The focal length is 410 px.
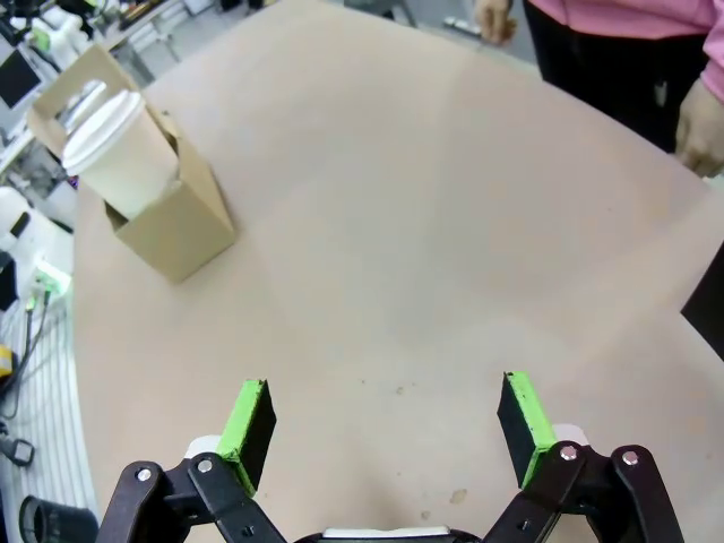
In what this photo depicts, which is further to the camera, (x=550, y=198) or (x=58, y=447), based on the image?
(x=58, y=447)

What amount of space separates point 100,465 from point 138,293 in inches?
7.50

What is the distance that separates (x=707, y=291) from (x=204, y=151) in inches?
22.58

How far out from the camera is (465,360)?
261 millimetres

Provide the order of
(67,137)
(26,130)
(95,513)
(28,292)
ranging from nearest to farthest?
(67,137), (95,513), (28,292), (26,130)

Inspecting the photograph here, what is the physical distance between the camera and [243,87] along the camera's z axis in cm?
57.9

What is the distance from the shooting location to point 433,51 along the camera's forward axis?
0.462 meters

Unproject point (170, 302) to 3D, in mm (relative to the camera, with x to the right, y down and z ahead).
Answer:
(-192, 22, 383)

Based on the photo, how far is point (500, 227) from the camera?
303mm

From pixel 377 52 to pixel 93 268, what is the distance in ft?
1.589

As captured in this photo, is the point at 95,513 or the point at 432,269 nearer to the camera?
the point at 432,269

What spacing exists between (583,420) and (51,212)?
2.595 metres

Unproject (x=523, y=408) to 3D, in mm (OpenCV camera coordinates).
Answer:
(47, 37, 110)

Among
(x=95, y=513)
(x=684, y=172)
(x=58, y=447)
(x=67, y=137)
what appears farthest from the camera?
(x=58, y=447)

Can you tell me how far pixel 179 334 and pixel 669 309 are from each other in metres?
0.403

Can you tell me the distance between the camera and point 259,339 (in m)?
0.324

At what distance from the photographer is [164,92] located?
71.6 centimetres

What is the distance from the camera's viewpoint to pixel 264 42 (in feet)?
2.186

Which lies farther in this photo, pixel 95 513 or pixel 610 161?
pixel 95 513

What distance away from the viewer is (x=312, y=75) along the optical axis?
522mm

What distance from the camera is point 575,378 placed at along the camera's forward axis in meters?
0.229

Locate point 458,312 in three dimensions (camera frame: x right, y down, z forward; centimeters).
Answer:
(6.7, 2.2, 27.9)

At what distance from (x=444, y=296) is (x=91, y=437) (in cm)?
36.8
